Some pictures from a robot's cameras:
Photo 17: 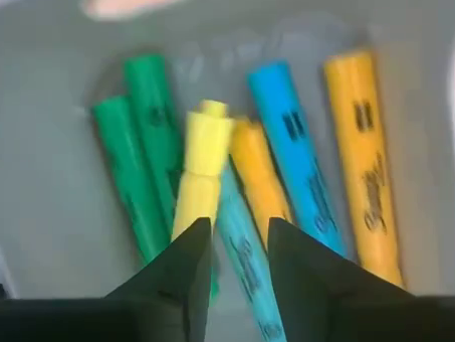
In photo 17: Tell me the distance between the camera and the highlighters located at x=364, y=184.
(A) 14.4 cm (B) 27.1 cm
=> A
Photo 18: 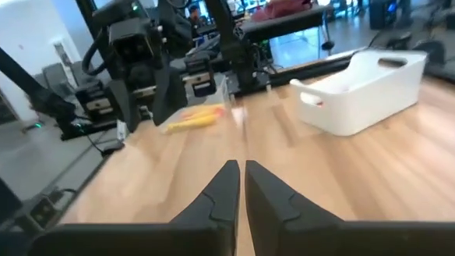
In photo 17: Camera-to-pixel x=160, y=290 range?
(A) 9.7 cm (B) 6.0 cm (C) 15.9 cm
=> B
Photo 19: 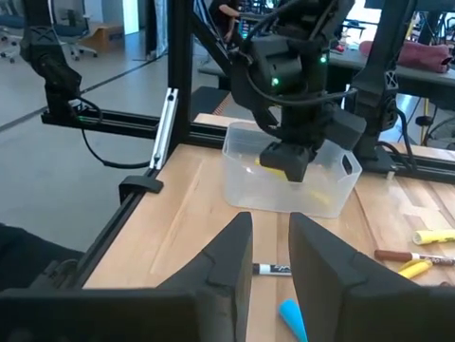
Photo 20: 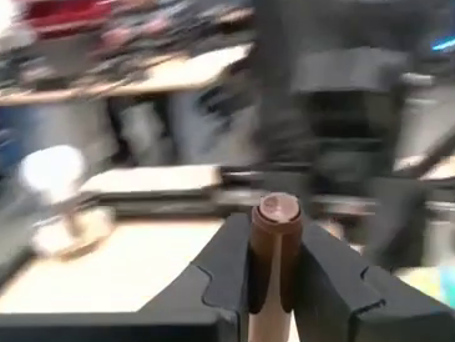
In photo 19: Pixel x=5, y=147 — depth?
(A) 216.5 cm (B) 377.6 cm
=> A
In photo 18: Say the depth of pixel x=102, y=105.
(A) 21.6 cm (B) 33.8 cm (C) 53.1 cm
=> B
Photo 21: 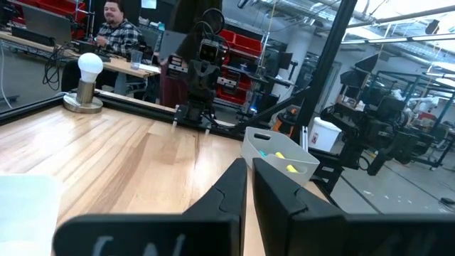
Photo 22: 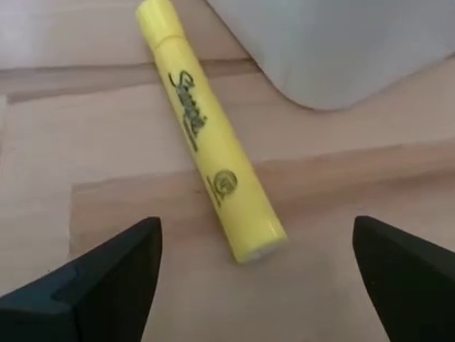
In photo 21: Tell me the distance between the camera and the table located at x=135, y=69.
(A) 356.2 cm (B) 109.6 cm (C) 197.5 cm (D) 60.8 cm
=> C
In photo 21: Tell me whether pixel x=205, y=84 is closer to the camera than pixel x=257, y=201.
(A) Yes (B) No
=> B
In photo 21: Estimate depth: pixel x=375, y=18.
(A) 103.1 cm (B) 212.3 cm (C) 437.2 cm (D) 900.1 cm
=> C
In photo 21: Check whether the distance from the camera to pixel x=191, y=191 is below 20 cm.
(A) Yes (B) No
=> B
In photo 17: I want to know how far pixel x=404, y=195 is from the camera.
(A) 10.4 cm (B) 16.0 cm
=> B
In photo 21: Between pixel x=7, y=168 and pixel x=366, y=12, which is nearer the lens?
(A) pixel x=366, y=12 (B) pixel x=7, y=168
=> B
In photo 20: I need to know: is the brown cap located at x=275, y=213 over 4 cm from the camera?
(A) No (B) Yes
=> B
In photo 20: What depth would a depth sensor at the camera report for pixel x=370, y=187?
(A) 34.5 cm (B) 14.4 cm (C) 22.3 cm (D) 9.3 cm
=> C
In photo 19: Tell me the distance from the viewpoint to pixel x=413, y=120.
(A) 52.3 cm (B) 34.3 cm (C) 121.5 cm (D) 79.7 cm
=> C
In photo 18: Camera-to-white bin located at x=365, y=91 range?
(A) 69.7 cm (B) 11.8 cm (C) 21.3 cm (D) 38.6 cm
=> D
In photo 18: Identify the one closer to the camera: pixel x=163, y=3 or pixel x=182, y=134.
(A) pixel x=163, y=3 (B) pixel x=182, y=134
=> A
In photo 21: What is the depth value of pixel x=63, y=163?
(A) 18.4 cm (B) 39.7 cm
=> B
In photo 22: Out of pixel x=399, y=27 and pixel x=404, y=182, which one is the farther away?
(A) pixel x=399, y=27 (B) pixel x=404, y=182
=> B
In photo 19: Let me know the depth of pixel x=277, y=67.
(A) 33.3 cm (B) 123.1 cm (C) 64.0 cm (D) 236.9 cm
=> A
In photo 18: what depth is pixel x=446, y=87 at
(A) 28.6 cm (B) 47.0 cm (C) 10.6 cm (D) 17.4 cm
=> B
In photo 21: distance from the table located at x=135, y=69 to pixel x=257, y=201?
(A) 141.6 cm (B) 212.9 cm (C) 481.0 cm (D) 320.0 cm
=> B
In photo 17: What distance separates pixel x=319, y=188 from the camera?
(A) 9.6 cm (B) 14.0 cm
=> B
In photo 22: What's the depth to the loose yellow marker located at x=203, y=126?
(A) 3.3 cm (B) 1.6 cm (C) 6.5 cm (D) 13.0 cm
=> D
